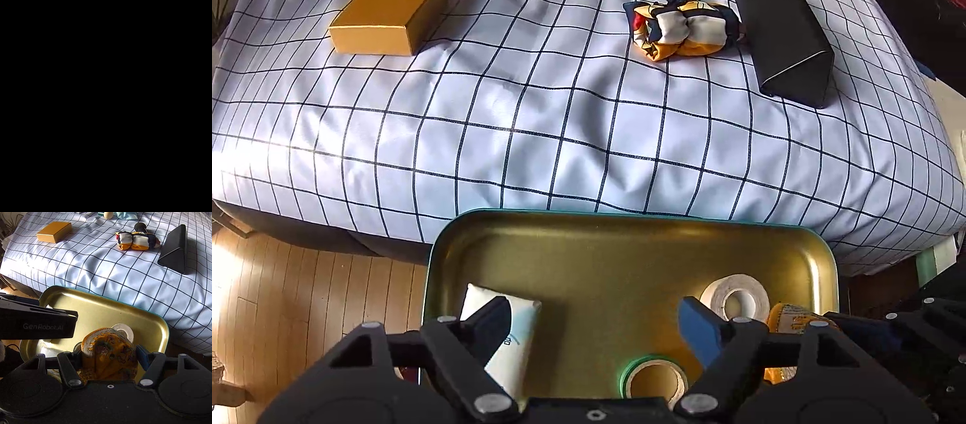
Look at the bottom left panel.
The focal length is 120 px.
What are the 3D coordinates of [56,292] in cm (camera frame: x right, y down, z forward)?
(-13.0, -6.6, 29.6)

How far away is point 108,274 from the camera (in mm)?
243

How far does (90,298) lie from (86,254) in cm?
10.7

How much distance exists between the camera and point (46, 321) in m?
0.08

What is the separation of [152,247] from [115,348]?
0.822 ft

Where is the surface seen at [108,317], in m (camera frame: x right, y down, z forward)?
(0.005, -0.002, 0.257)

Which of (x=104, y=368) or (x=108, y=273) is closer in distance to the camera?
(x=104, y=368)

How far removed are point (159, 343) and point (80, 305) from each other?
0.19m

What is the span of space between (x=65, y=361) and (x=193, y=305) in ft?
0.79

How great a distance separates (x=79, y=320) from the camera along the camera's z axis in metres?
0.27

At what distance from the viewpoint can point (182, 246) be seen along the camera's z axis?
165mm

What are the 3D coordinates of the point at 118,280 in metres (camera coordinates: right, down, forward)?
(0.026, -0.076, 0.237)

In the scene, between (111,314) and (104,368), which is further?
(111,314)

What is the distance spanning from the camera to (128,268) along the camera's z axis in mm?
232

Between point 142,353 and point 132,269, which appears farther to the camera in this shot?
point 132,269

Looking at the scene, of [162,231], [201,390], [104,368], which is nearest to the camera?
[201,390]

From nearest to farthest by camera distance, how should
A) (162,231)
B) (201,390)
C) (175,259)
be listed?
(201,390) < (175,259) < (162,231)

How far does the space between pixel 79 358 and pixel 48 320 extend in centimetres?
4.6

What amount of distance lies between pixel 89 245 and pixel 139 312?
214mm

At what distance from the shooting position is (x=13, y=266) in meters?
0.32

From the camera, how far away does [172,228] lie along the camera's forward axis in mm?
277

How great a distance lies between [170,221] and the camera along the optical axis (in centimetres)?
28.9

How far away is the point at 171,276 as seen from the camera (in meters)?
0.21
